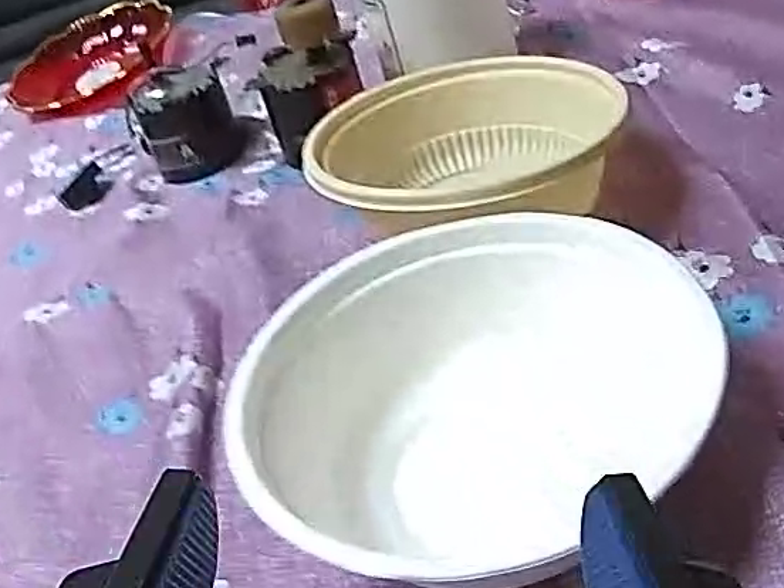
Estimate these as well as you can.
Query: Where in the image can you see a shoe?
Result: This image doesn't seem to have a shoe in it.
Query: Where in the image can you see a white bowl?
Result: (480, 398)
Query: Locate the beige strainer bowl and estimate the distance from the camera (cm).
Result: (466, 142), 44.5 cm
